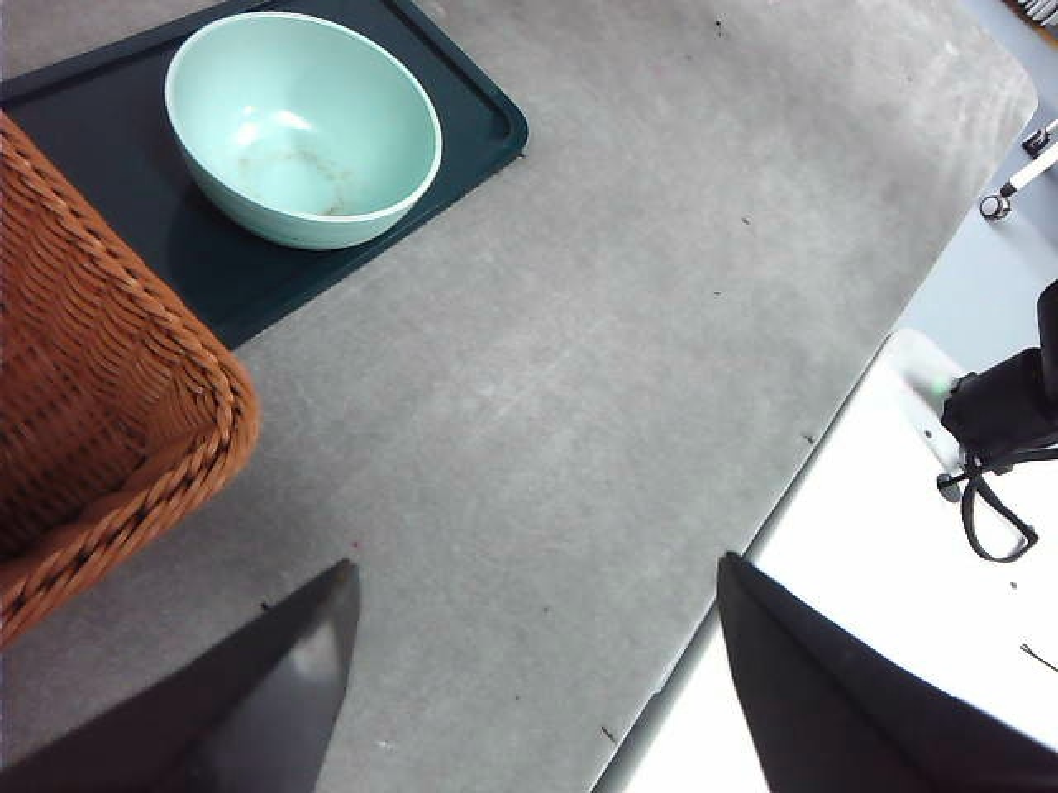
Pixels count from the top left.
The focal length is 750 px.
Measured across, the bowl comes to 12.1 cm.
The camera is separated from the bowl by 39.7 cm.
